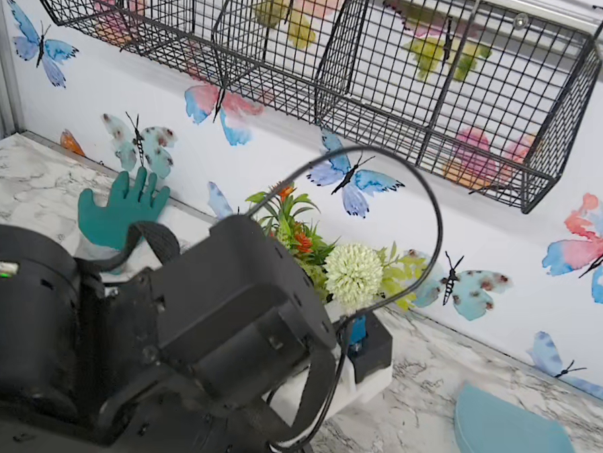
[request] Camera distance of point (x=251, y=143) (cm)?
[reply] 68.9 centimetres
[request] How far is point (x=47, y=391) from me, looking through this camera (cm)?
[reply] 13.7 centimetres
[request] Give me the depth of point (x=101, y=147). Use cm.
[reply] 80.5 centimetres
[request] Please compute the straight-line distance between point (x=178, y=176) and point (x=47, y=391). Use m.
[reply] 0.657 metres
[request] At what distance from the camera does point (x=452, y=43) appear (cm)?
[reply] 51.6 centimetres
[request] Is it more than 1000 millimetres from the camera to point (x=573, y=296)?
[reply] nope
